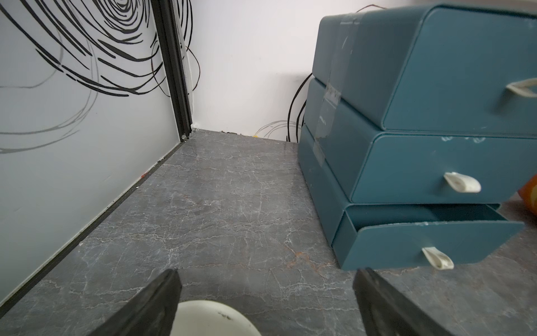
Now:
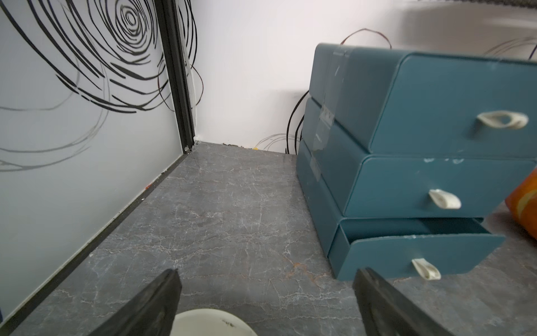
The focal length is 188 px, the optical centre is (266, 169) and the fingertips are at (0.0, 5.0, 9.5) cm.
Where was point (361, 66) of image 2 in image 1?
[373, 31]
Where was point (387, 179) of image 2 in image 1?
[400, 160]
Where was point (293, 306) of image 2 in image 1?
[295, 297]
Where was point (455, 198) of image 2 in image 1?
[474, 181]
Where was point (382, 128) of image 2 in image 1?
[398, 99]
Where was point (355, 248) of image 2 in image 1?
[363, 236]
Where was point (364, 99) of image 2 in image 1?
[377, 68]
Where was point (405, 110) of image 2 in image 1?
[425, 78]
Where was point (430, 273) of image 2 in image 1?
[442, 262]
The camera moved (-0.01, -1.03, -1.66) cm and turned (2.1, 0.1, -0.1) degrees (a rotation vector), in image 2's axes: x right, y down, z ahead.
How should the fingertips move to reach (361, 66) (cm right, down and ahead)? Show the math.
Match in image 1: (373, 31)
Lens distortion: small
Corrected for the turn = (373, 31) rotated by (-2.1, -0.1, 0.1) degrees = (370, 42)
Parallax in y = 42 - 66 = -24 px
Pixels from centre = 42 - 169 = -127 px
Depth = (focal length · move down - pixels from centre · move ahead) / parallax = (188 · (-1.03) - (-127) · (-1.66)) / (-24) = (-193.64 - 210.82) / (-24) = -404.46 / (-24) = 16.9 cm
Right of the camera ≈ 8.5 cm
Down from the camera ≈ -8.8 cm
From the fingertips = (right, down, depth) - fingertips = (8.5, -8.8, 16.9) - (0.0, 5.0, 9.5) = (8.5, -13.8, 7.4) cm
Would the fingertips close on that exact spot? no
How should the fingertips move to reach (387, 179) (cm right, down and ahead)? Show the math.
Match in image 1: (400, 160)
Lens distortion: small
Corrected for the turn = (400, 160) rotated by (-2.1, -0.1, 0.1) degrees = (399, 167)
Parallax in x = 399 - 387 = 12 px
Pixels from centre = 399 - 266 = 133 px
Depth = (focal length · move right - pixels from centre · move ahead) / parallax = (188 · (-0.01) - 133 · (-1.66)) / 12 = (-1.88 - (-220.78)) / 12 = 218.9 / 12 = 18.2 cm
Right of the camera ≈ 11.7 cm
Down from the camera ≈ 0.8 cm
From the fingertips = (right, down, depth) - fingertips = (11.7, 0.8, 18.2) - (0.0, 5.0, 9.5) = (11.7, -4.2, 8.7) cm
Would the fingertips close on that exact spot? no
